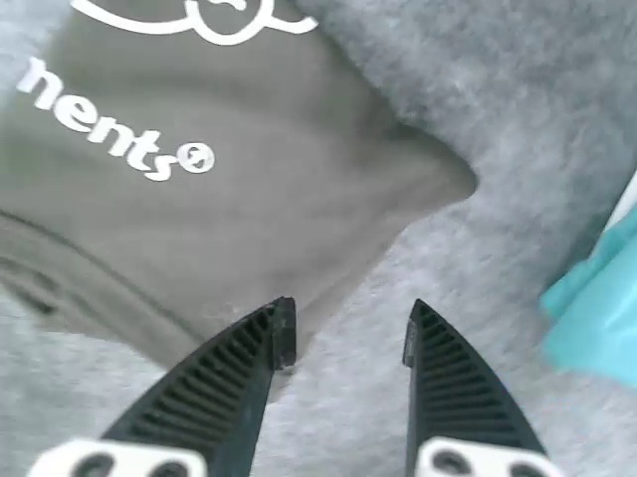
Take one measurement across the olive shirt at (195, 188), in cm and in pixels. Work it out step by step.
True size ≈ 16.9 cm
Endpoints: (47, 46), (328, 315)
Size in pixels = √((328 - 47)² + (315 - 46)²) = 389 px
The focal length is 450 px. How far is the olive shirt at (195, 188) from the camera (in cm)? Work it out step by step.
Distance from the camera = focal length × true size / size in pixels = 450 × 16.9 / 389 = 19.6 cm
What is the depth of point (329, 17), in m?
0.17
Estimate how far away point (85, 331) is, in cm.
23.5
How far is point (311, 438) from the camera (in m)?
0.26
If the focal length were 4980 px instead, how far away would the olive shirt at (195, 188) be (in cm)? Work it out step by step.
Distance from the camera = focal length × true size / size in pixels = 4980 × 16.9 / 389 = 216.4 cm
